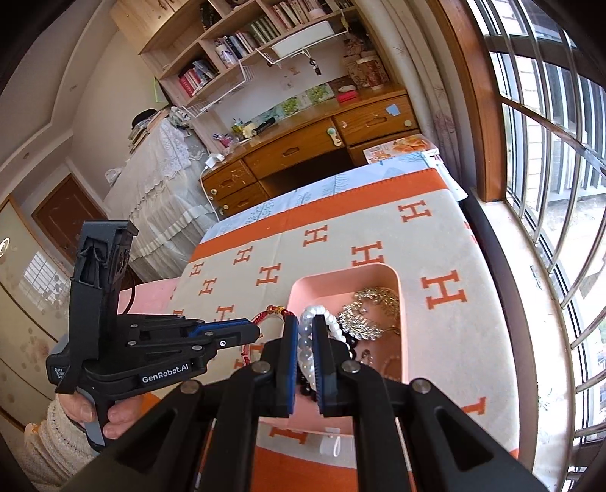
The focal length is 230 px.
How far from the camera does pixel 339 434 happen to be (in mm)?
152

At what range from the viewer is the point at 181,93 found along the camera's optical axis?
1058mm

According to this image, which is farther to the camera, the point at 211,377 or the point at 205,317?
the point at 205,317

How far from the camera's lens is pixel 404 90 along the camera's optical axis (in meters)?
0.657

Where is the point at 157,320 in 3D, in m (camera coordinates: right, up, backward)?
(-0.132, -0.054, -0.174)

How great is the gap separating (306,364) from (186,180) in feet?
4.776

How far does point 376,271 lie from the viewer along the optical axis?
250mm

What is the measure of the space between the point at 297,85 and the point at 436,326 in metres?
1.505

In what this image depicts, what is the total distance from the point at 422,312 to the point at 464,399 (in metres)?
0.108

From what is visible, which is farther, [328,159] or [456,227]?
[328,159]

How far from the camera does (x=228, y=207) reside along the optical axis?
131.2cm

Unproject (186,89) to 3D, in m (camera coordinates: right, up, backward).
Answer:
(-0.777, 1.139, -1.073)

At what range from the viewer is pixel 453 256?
0.244 meters

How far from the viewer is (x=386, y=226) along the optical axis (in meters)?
0.335

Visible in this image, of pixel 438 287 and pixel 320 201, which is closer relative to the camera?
pixel 438 287

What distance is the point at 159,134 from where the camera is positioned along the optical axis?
1.113 metres

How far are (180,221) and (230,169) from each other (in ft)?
1.712
